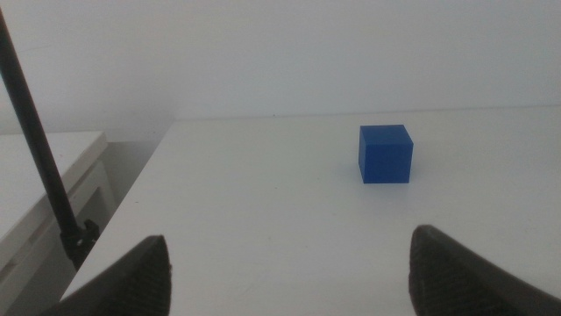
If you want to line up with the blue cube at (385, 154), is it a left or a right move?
right
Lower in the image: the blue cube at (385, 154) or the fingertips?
the fingertips
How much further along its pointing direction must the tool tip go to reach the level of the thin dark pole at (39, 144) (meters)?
0.296
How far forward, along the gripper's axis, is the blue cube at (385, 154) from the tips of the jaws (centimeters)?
31.5
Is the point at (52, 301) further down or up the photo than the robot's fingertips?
down
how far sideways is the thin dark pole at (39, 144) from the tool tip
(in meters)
left by 0.256
